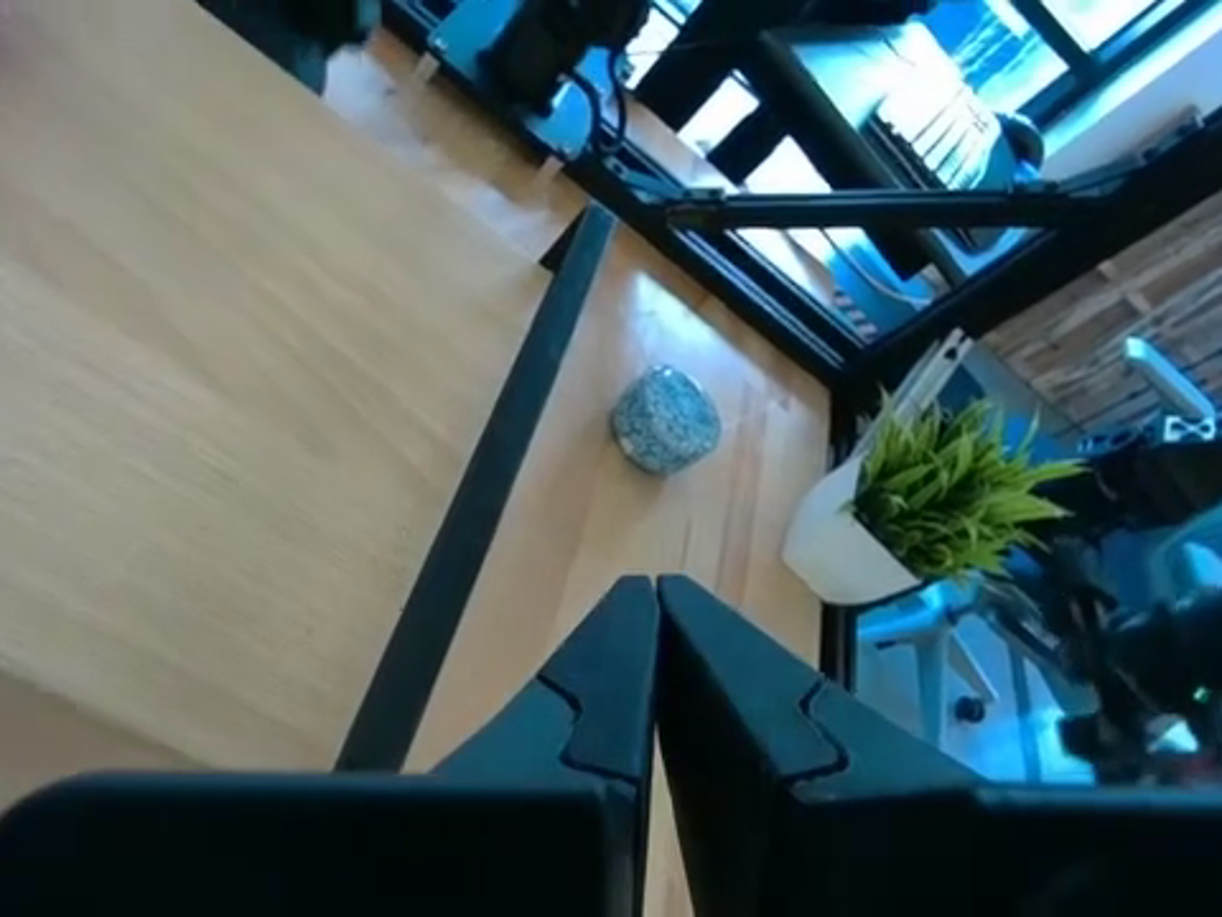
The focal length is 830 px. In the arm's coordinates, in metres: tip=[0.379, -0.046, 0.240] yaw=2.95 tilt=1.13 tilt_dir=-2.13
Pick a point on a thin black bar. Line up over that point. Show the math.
Thin black bar: pixel (375, 750)
Going straight down, the gripper lands at: (417, 745)
Gap right in the picture ≈ -0.009 m
Gap up in the picture ≈ -0.002 m
Picture right, in the arm's axes = (cos(yaw), sin(yaw)) = (cos(2.95), sin(2.95)) = (-0.982, 0.190)
Picture up, in the arm's axes = (-sin(yaw), cos(yaw)) = (-0.190, -0.982)
Move = gap right × picture right + gap up × picture up = -0.009 × (-0.982, 0.190) + (-0.002) × (-0.190, -0.982) = (0.009, 0.000) m
Target = tip + move = (0.379, -0.046) + (0.009, 0.000) = (0.388, -0.046) m
Length of the move = √(0.009² + 0.000²) = 0.009 m
Lined up already (within 0.02 m)? 0.009 < 0.02, so yes
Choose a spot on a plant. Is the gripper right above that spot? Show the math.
Plant: pixel (948, 505)
Going straight down, the gripper lands at: (417, 745)
Gap right in the picture ≈ 0.331 m
Gap up in the picture ≈ 0.213 m
Picture right, in the arm's axes = (cos(yaw), sin(yaw)) = (cos(2.95), sin(2.95)) = (-0.982, 0.190)
Picture up, in the arm's axes = (-sin(yaw), cos(yaw)) = (-0.190, -0.982)
Move = gap right × picture right + gap up × picture up = 0.331 × (-0.982, 0.190) + 0.213 × (-0.190, -0.982) = (-0.366, -0.146) m
Target = tip + move = (0.379, -0.046) + (-0.366, -0.146) = (0.013, -0.192) m
Length of the move = √((-0.366)² + (-0.146)²) = 0.394 m
Lined up (within 0.02 m)? 0.394 ≥ 0.02, so no
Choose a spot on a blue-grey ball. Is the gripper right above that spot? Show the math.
Blue-grey ball: pixel (663, 416)
Going straight down, the gripper lands at: (417, 745)
Gap right in the picture ≈ 0.191 m
Gap up in the picture ≈ 0.264 m
Picture right, in the arm's axes = (cos(yaw), sin(yaw)) = (cos(2.95), sin(2.95)) = (-0.982, 0.190)
Picture up, in the arm's axes = (-sin(yaw), cos(yaw)) = (-0.190, -0.982)
Move = gap right × picture right + gap up × picture up = 0.191 × (-0.982, 0.190) + 0.264 × (-0.190, -0.982) = (-0.238, -0.223) m
Target = tip + move = (0.379, -0.046) + (-0.238, -0.223) = (0.141, -0.269) m
Length of the move = √((-0.238)² + (-0.223)²) = 0.326 m
Lined up (within 0.02 m)? 0.326 ≥ 0.02, so no
